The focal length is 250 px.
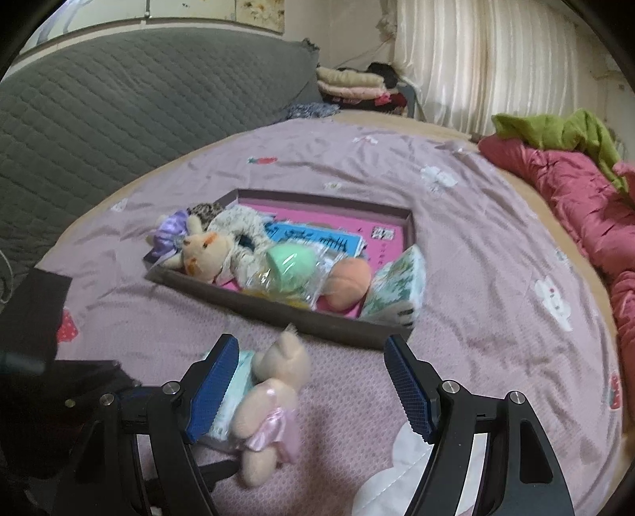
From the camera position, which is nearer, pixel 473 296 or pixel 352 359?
pixel 352 359

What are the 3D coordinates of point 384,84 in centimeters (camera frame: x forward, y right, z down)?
(182.8, 63.2, -163.8)

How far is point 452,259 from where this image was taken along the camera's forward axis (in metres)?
0.287

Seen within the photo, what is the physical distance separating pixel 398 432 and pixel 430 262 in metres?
0.205

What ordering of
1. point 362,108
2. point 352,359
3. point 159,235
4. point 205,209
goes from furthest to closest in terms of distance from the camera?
point 362,108 → point 205,209 → point 159,235 → point 352,359

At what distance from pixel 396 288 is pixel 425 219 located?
8.74 inches

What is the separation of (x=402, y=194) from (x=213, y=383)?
1.364ft

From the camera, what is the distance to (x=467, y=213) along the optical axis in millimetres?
376

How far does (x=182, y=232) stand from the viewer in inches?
9.51

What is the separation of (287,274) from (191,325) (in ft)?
0.383

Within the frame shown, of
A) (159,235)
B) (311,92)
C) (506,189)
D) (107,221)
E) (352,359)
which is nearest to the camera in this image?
(352,359)

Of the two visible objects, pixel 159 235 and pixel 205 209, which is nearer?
pixel 159 235

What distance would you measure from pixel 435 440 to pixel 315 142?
728 mm

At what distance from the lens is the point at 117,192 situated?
1.638ft

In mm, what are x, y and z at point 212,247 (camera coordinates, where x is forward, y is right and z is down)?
(236, -108, -11)

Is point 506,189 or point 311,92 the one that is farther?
point 311,92

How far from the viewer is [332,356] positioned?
19.1 centimetres

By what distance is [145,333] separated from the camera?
0.203 meters

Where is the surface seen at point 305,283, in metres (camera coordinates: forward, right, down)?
(0.213, -0.010, 0.022)

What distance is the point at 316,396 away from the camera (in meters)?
0.167

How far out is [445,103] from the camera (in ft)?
6.382

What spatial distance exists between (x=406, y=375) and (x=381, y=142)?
2.483ft

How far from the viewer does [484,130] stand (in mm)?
1877
